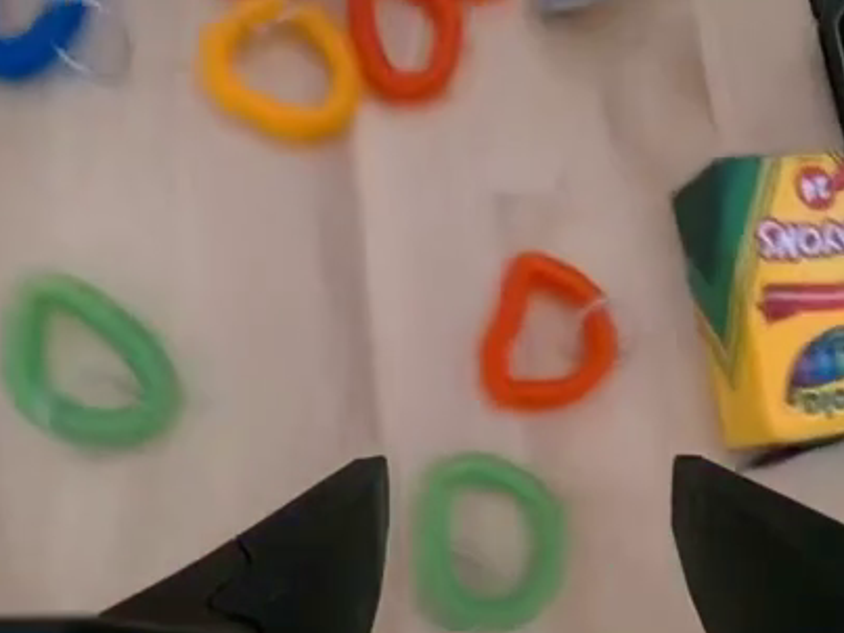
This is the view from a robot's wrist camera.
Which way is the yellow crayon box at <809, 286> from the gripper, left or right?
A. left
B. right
B
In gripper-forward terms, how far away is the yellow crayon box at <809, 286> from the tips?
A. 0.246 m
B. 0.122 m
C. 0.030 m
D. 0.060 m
B
